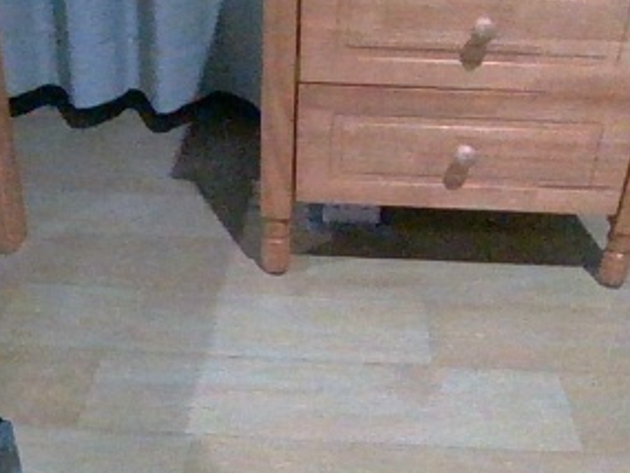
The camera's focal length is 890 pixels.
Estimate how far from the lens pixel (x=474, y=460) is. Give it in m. 0.805 m
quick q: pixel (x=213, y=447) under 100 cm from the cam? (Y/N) Y
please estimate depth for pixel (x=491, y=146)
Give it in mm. 953 mm
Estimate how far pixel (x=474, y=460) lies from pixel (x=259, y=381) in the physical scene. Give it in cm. 22.9 cm
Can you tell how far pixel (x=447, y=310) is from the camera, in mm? 1025 mm
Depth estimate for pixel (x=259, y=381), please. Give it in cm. 89.7 cm
